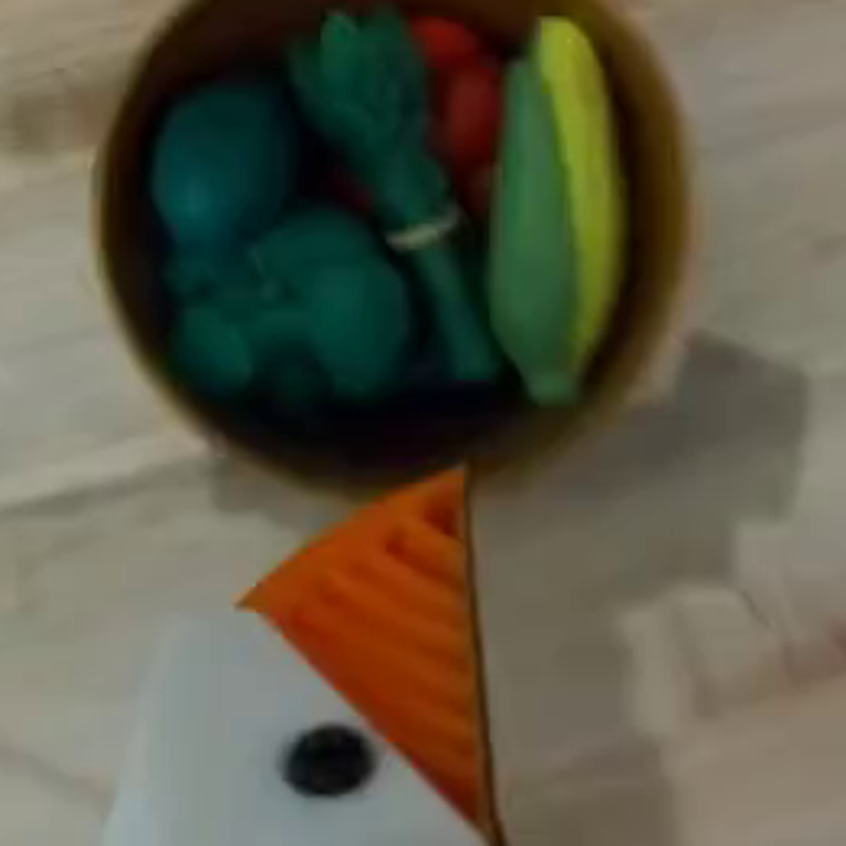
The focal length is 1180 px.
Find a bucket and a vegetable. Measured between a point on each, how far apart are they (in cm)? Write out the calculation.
Bucket: pixel (659, 128), depth ≈ 29.5 cm
Vegetable: pixel (555, 199), depth ≈ 28.5 cm
Difference across the image ≈ 3.3 cm
Depth difference = 29.5 - 28.5 = 1.0 cm
Distance = sqrt(difference across the image^2 + depth difference^2) = sqrt(3.3^2 + 1.0^2) = 3.4 cm
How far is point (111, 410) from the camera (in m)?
0.367
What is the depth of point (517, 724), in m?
0.400
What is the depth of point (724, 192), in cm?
37.9
